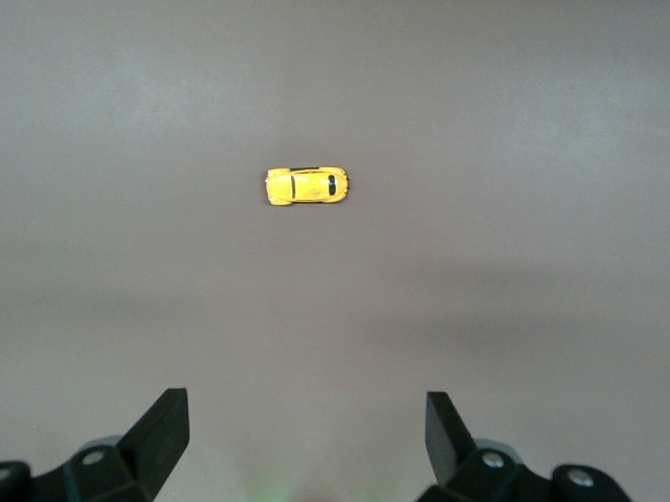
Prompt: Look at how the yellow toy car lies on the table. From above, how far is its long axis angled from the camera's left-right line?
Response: approx. 3°

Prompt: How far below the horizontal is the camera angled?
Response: approx. 79°

